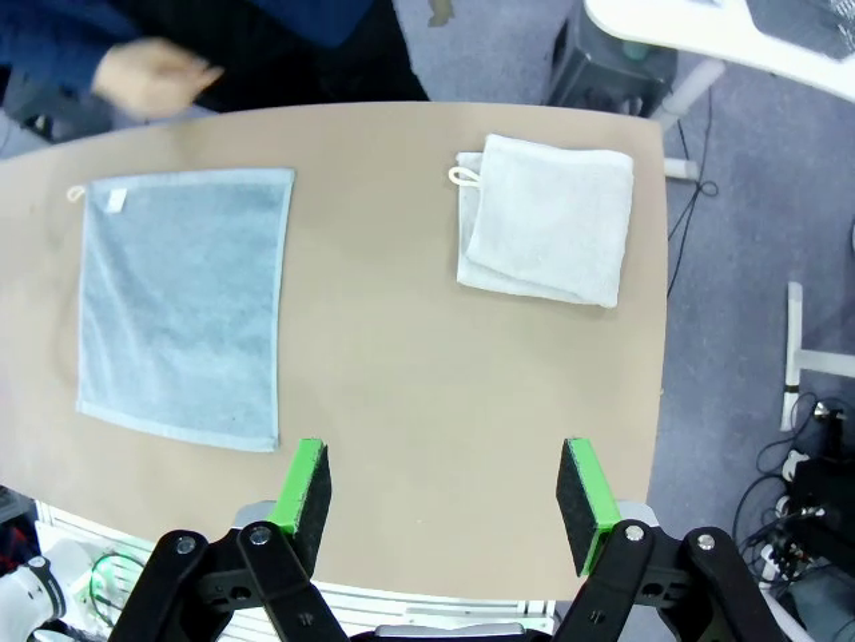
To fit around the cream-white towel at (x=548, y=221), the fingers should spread 0.189 meters.
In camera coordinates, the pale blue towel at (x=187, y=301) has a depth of 0.563 meters.
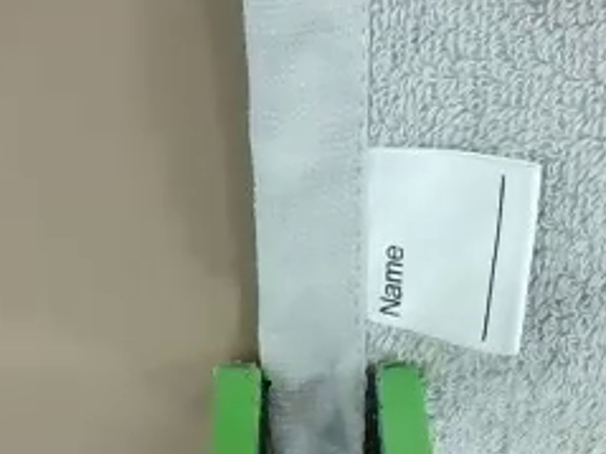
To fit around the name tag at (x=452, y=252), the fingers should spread 0.026 meters.
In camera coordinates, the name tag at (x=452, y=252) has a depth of 0.140 meters.
